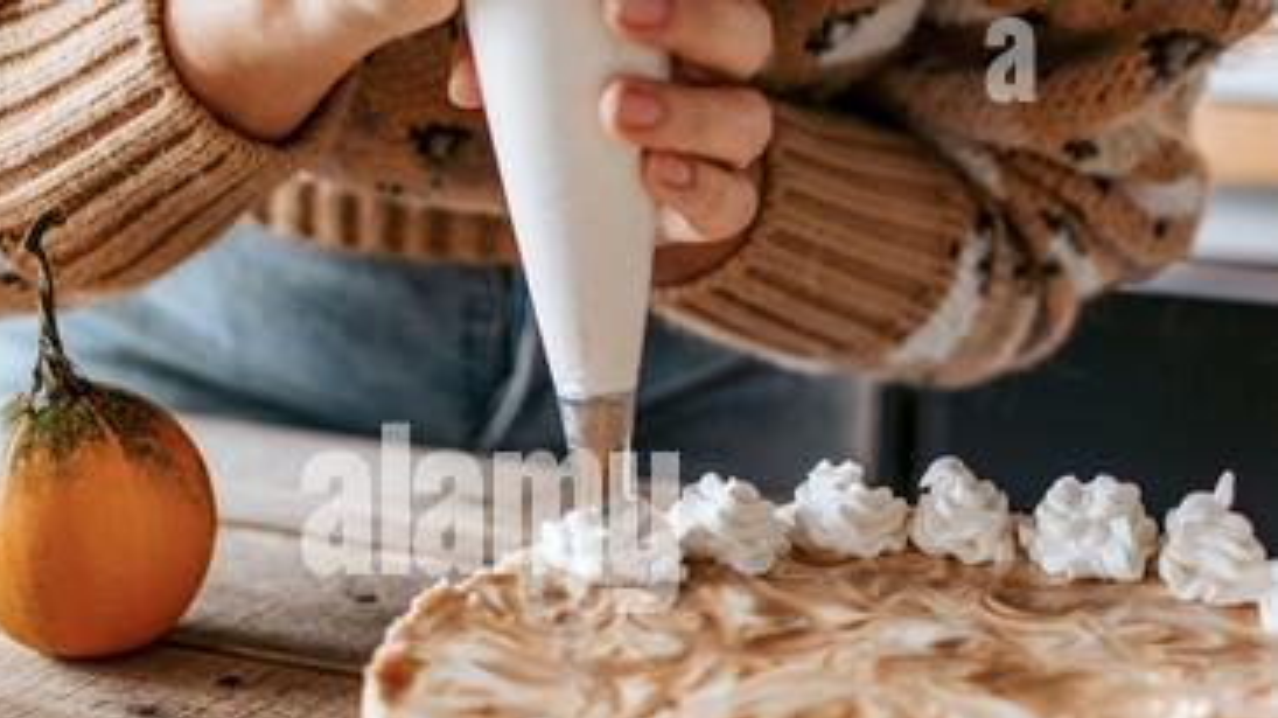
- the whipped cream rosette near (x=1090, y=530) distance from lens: 85.8 cm
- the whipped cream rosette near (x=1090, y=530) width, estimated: 3.7 cm
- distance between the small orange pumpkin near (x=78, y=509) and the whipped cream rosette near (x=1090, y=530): 27.8 cm
